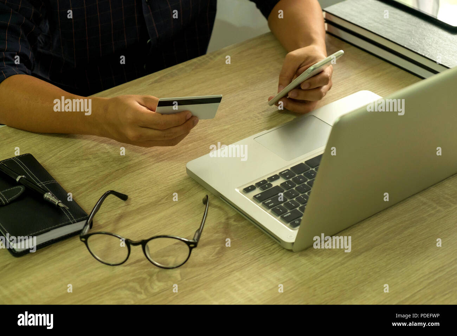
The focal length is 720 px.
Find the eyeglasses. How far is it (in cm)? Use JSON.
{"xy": [150, 246], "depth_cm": 86.8}
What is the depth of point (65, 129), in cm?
103.9
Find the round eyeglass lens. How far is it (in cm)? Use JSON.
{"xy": [167, 251], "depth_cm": 86.4}
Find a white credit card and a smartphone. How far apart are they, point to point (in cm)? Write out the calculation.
White credit card: at (190, 105), depth ≈ 93.8 cm
Smartphone: at (307, 75), depth ≈ 100.5 cm
Offset in the image plane ≈ 16.6 cm
Depth offset = 100.5 - 93.8 = 6.7 cm
Total distance = √(offset in the image plane² + depth offset²) = √(16.6² + 6.7²) = 17.9 cm
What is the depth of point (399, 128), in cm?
80.3
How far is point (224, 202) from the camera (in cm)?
92.8
